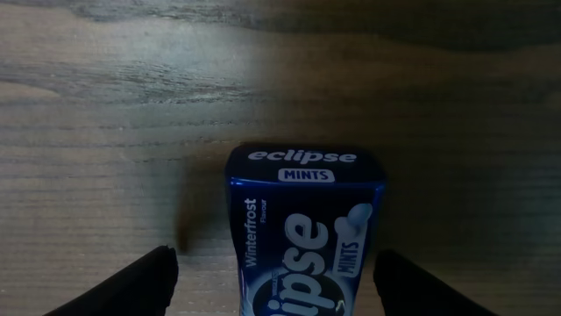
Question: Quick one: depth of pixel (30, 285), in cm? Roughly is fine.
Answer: about 11 centimeters

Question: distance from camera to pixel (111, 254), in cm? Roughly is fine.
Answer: about 10 centimeters

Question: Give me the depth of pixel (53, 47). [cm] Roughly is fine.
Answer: about 7 centimeters

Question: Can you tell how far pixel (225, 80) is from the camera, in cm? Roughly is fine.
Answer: about 8 centimeters

